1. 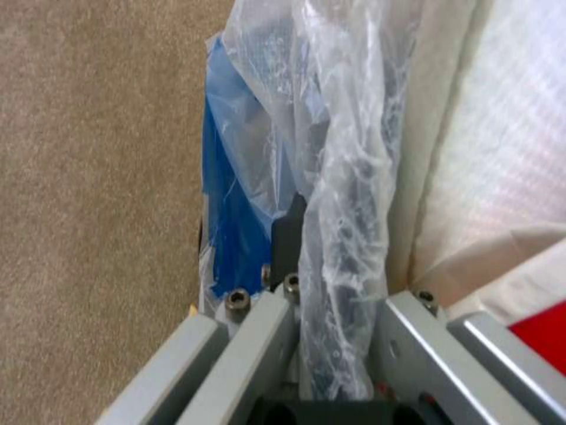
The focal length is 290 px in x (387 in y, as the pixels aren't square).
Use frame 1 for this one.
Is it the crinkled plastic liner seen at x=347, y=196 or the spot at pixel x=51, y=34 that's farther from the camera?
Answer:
the spot at pixel x=51, y=34
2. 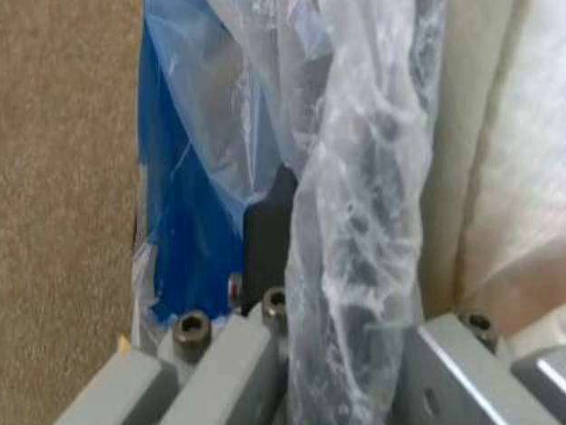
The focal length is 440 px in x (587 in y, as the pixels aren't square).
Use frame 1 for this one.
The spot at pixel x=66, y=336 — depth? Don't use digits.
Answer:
three hundred twenty-two millimetres
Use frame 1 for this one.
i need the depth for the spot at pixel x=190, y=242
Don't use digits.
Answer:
three hundred seventy-six millimetres
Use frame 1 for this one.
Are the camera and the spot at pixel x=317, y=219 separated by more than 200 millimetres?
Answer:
no
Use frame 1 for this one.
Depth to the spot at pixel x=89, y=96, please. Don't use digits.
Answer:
three hundred eighty-two millimetres
